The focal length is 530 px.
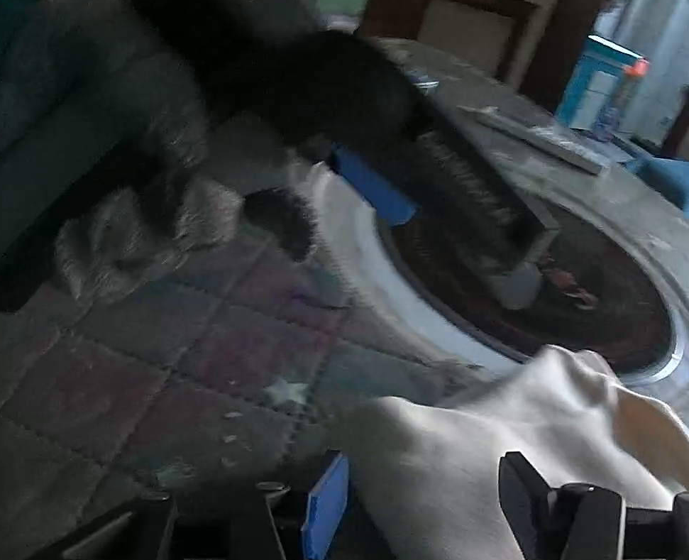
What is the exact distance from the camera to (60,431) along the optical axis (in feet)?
0.59

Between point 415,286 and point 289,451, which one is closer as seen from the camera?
point 289,451

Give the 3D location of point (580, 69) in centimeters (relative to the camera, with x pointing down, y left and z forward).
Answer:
(-127.3, -132.6, 271.7)

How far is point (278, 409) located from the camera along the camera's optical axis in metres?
0.21

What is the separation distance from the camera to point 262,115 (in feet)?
0.51

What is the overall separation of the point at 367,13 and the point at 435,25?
57.5cm

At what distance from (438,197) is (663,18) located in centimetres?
443.0

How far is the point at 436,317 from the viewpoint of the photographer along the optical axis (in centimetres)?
28.8

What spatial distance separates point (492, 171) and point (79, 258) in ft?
0.40

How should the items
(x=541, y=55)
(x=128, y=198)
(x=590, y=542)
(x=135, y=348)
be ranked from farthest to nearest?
1. (x=541, y=55)
2. (x=135, y=348)
3. (x=128, y=198)
4. (x=590, y=542)

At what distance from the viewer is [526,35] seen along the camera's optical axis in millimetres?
2254

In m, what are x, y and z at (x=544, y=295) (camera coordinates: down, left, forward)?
(0.009, -0.131, 0.331)

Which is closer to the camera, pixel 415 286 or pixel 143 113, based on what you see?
pixel 143 113

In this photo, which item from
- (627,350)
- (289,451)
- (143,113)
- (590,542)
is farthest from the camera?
(627,350)

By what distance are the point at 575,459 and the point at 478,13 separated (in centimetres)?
266.5

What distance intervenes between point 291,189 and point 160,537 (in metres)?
0.14

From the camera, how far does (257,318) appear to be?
254 mm

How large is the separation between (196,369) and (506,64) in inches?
100.81

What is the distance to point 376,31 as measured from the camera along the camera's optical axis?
2.93 m

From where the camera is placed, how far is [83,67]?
12.8 cm

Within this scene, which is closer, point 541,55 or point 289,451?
point 289,451

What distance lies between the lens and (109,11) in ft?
0.43

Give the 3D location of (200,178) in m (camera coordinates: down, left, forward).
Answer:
(-0.033, 0.047, 0.165)
